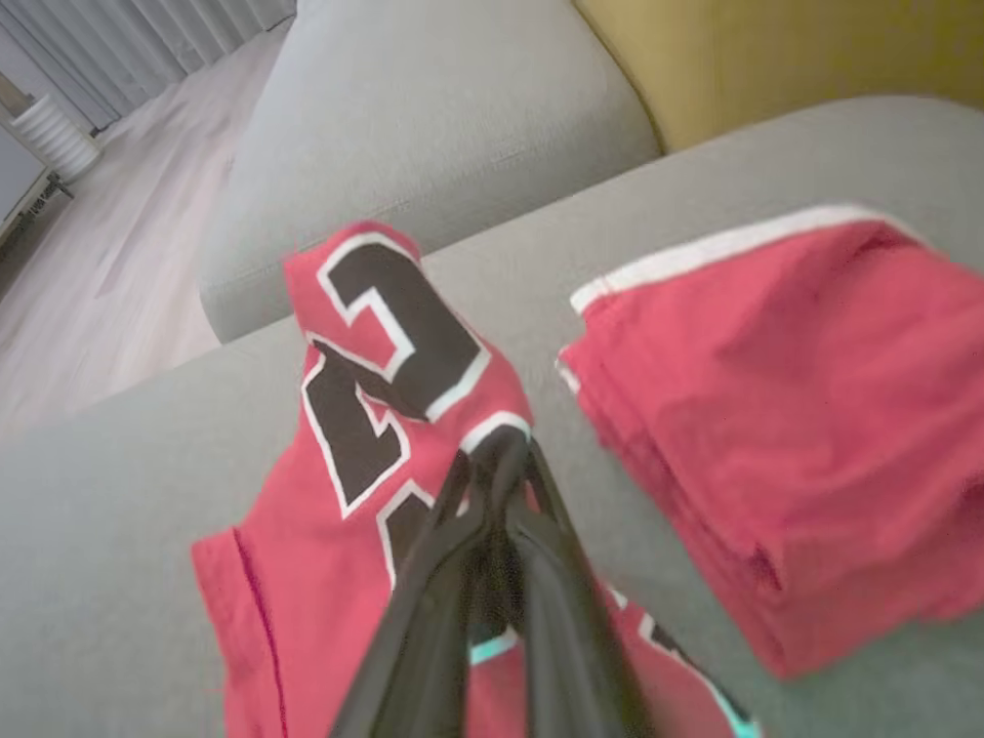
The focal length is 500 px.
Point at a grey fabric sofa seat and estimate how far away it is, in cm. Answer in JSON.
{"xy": [447, 109], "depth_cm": 54.6}
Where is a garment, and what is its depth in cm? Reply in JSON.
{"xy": [834, 401], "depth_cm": 17.7}
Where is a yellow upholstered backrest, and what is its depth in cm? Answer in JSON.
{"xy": [730, 63], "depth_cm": 39.5}
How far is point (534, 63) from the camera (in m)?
0.549
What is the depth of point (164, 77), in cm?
314.8
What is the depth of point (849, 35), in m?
0.368
